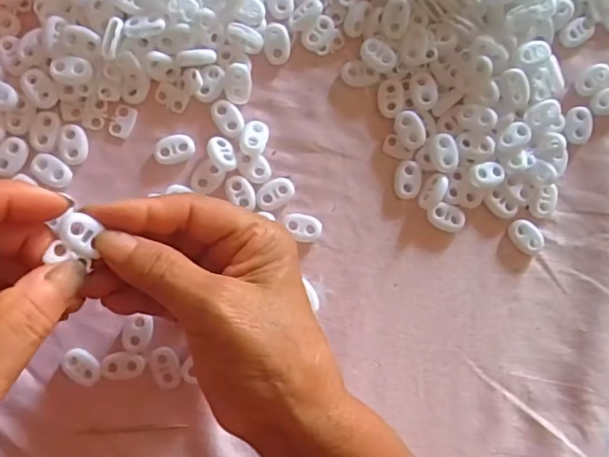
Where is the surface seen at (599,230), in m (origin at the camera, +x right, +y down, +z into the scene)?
(0.177, 0.001, 0.326)

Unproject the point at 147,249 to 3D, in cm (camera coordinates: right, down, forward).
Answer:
(-6.7, 0.9, 23.2)

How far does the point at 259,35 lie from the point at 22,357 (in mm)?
208

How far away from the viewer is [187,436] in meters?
0.30

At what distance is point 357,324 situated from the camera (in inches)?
12.30

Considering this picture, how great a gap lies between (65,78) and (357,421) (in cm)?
23.0

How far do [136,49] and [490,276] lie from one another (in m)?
0.24

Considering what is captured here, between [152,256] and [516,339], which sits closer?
[152,256]

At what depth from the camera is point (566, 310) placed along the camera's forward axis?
0.32m

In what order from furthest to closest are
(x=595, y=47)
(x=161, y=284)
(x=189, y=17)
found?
(x=595, y=47), (x=189, y=17), (x=161, y=284)

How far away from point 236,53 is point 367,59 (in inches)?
2.96

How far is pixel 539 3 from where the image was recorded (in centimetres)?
30.4

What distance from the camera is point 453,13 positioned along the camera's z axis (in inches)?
12.31

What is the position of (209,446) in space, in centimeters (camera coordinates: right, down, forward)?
(-5.2, 12.0, 30.0)

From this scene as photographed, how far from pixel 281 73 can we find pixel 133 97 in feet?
0.28

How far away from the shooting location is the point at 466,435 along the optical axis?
31.4cm

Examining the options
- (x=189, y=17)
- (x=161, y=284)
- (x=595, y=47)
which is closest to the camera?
(x=161, y=284)

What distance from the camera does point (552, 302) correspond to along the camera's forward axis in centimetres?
32.2

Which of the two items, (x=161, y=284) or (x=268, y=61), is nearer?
(x=161, y=284)

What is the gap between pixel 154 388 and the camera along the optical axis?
0.30 m

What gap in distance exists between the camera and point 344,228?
0.32 m

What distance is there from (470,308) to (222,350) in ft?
0.54
